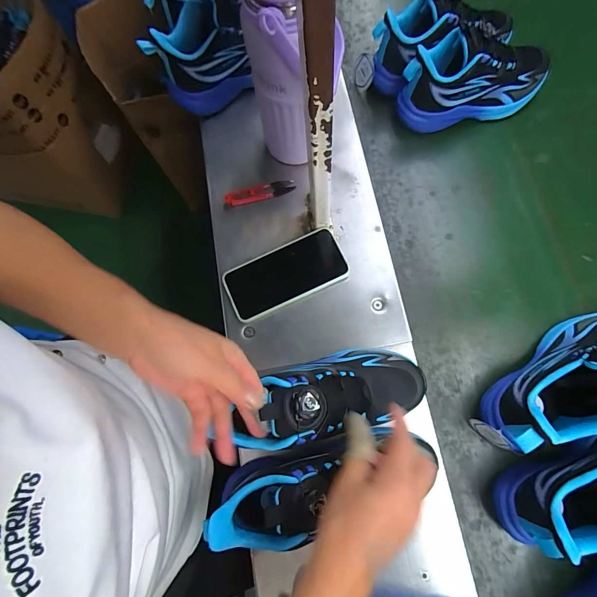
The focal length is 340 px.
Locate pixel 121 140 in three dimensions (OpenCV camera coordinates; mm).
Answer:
(-593, -531, 1184)

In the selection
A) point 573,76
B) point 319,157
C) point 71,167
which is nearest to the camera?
point 319,157

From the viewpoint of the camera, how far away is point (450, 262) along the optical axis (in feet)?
1.531

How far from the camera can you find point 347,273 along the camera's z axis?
1.454ft

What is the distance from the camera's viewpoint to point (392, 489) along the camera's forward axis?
0.239 metres

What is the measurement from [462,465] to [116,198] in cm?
136.3

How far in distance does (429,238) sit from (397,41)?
280 millimetres

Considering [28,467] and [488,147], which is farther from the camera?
[488,147]

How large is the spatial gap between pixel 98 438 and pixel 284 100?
38.0 centimetres

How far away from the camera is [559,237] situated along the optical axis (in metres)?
0.465

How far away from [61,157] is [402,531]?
1410mm

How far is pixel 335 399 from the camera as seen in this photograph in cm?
33.7

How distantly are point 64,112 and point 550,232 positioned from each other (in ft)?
4.247

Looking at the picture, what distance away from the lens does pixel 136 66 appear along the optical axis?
3.529 feet

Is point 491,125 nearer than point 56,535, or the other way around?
point 56,535

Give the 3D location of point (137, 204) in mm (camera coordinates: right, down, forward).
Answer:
(-597, -351, 1302)

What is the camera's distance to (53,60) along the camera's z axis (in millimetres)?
969

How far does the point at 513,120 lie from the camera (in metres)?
0.529

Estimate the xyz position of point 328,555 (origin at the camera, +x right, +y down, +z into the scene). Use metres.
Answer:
(0.021, 0.175, 0.221)

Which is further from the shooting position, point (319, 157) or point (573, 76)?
point (573, 76)

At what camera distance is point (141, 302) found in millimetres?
268

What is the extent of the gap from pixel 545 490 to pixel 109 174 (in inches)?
56.76

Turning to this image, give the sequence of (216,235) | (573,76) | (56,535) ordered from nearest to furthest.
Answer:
(56,535)
(216,235)
(573,76)
